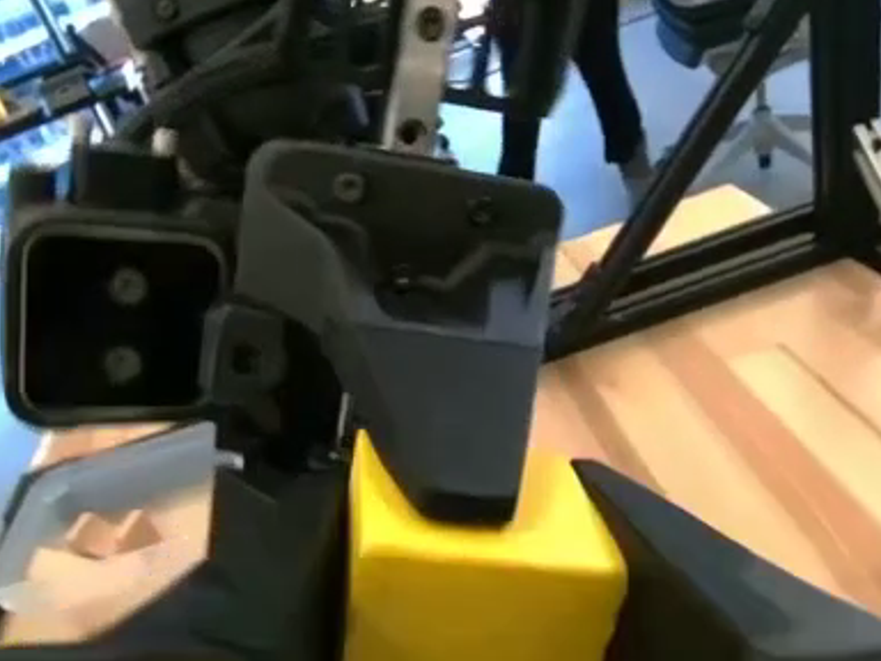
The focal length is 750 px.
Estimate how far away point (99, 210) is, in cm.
16.5
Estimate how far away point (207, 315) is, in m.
0.167
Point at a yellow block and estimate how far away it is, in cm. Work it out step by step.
Position in the image: (480, 604)
Edges: (349, 591), (616, 613)
Apparent size = sqrt((616 - 349)^2 + (613 - 591)^2) = 268 px
Physical size ≈ 3.0 cm
Distance from the camera = focal length * physical size / apparent size = 750 * 3.0 / 268 = 8.4 cm
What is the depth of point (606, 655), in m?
0.085
